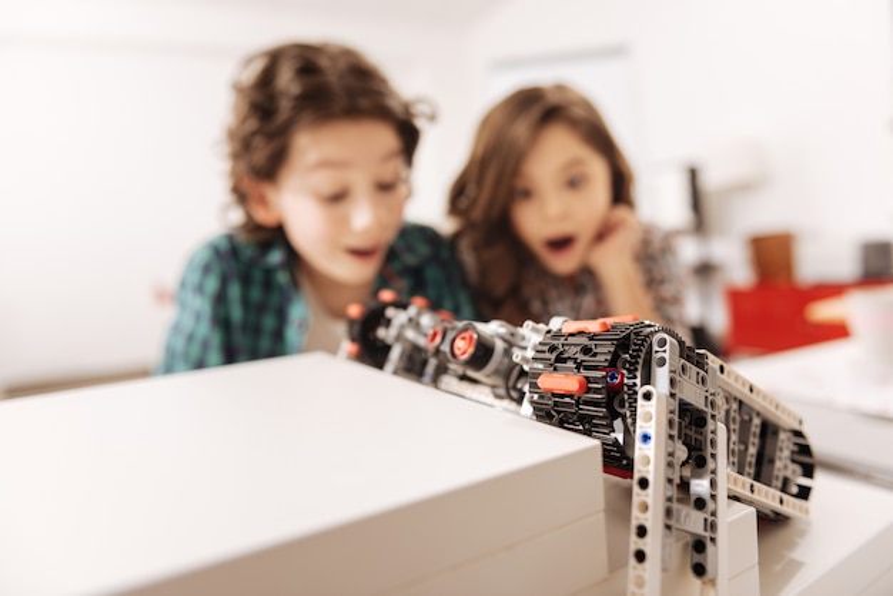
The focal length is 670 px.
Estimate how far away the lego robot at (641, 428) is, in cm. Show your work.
Opposite edges: (378, 295), (728, 588)
Actual size ≈ 24.6 cm
Size in the image = √((728 − 378)² + (588 − 295)²) = 456 px
Distance = focal length × actual size ÷ size in the image = 670 × 24.6 ÷ 456 = 36.1 cm
